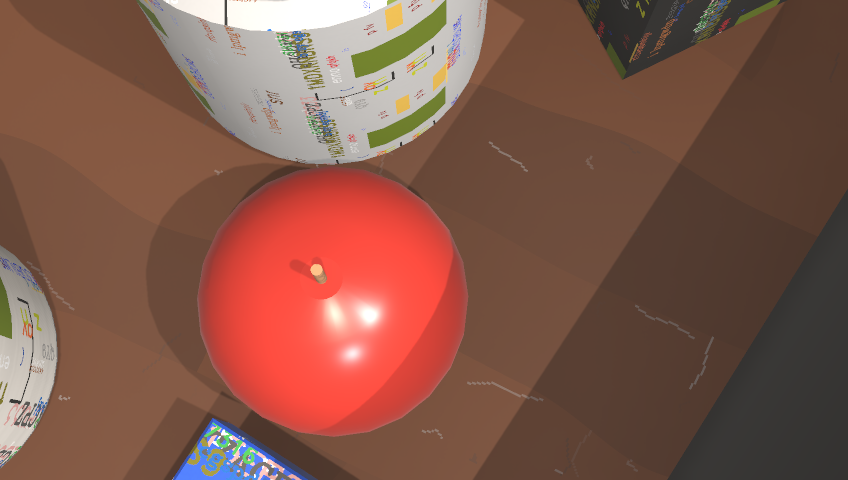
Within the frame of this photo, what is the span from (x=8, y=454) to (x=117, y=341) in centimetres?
4.0

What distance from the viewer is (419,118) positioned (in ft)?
0.991

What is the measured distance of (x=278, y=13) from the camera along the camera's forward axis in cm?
22.1

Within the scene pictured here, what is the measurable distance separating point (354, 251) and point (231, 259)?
1.14 inches

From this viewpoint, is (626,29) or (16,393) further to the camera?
(626,29)

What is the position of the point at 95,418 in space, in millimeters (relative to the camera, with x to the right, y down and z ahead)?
(-88, 48, 307)

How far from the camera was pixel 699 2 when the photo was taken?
289 mm

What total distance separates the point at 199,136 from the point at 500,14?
93 millimetres

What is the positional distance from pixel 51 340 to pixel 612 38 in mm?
172

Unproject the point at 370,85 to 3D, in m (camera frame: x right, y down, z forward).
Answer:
(-0.012, -0.035, 0.261)

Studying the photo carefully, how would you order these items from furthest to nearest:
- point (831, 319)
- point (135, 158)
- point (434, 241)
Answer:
point (135, 158)
point (434, 241)
point (831, 319)

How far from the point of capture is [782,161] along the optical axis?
319 mm

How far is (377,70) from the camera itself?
254 mm

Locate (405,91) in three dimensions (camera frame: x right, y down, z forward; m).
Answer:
(-0.004, -0.036, 0.276)

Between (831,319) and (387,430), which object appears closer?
(831,319)

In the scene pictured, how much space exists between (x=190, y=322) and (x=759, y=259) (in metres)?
0.156

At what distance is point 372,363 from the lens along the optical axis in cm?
25.4

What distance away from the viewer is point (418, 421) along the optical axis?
0.305m

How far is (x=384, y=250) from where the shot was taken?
25.6 cm

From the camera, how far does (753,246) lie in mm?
314

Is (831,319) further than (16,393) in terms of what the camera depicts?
No

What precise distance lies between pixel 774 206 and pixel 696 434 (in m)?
0.067

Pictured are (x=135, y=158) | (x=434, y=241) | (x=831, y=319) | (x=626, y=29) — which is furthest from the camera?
(x=135, y=158)
